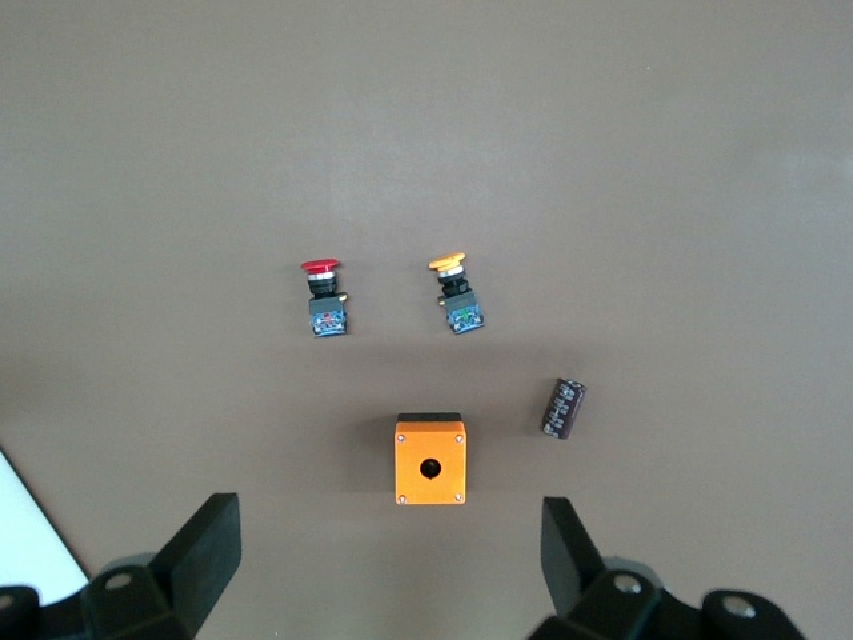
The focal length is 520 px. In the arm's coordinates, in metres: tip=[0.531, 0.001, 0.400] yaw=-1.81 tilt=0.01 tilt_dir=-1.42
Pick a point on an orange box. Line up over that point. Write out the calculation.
Orange box: at (431, 440)
Spot straight below the gripper: (414, 335)
Offset right in the image ≈ 0.017 m
Offset up in the image ≈ -0.100 m
Image right, in the arm's axes = (cos(yaw), sin(yaw)) = (cos(-1.81), sin(-1.81)) = (-0.237, -0.972)
Image up, in the arm's axes = (-sin(yaw), cos(yaw)) = (0.972, -0.237)
Move = offset right × image right + offset up × image up = 0.017 × (-0.237, -0.972) + (-0.100) × (0.972, -0.237) = (-0.101, 0.007) m
Target = tip + move = (0.531, 0.001) + (-0.101, 0.007) = (0.430, 0.008) m
Distance to move = √((-0.101)² + 0.007²) = 0.101 m
Lined up before the move (within 0.02 m)? 0.101 ≥ 0.02, so no
